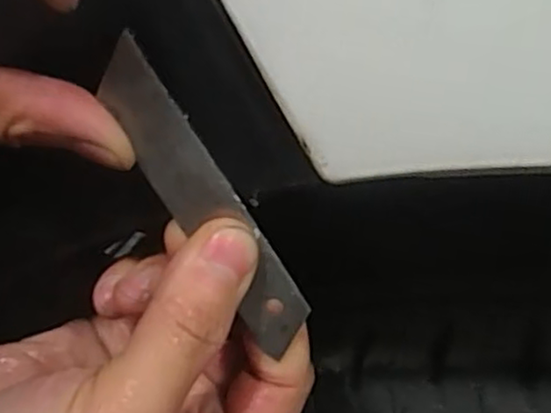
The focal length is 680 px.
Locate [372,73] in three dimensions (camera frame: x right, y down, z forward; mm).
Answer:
(21, -29, 147)

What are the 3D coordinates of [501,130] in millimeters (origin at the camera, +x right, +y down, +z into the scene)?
(47, -16, 144)

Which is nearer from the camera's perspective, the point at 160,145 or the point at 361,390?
the point at 160,145

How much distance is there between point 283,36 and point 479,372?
0.14 m

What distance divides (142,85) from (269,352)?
79 mm

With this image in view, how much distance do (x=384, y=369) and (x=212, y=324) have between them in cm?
10.1

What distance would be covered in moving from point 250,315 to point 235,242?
0.02 metres

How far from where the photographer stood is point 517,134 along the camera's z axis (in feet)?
0.47

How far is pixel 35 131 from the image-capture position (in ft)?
0.52

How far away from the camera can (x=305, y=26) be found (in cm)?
14.7

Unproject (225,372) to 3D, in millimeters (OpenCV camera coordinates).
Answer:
(-15, 49, 201)

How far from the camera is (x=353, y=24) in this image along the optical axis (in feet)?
0.47

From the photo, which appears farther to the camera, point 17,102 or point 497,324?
point 497,324

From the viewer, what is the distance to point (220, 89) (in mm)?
161

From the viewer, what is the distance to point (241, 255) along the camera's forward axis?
0.17m

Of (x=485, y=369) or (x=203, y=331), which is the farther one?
(x=485, y=369)

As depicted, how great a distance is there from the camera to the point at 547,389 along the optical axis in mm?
224

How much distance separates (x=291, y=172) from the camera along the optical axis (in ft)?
0.54

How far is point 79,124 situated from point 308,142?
0.06 meters

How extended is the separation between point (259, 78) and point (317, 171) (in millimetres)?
26

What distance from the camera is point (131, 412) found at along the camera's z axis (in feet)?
0.50
